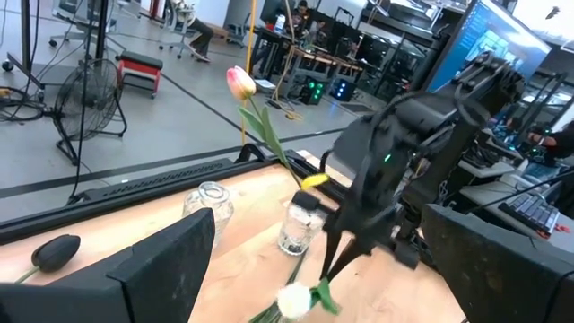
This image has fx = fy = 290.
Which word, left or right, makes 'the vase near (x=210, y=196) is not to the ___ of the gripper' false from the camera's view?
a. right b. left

b

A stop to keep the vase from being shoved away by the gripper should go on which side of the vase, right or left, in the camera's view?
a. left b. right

a

